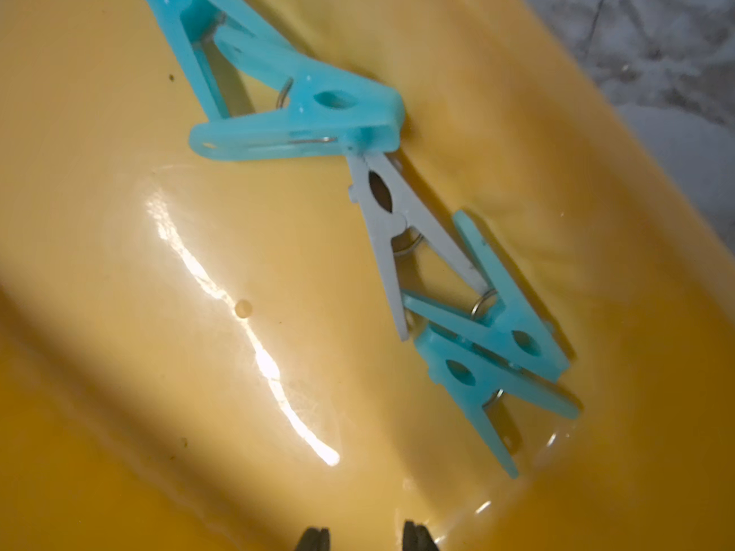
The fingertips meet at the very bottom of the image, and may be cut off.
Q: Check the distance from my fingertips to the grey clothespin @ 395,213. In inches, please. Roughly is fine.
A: about 3in
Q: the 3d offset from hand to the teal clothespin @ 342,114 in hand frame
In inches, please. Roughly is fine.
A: left: 0in, up: 4in, forward: 2in
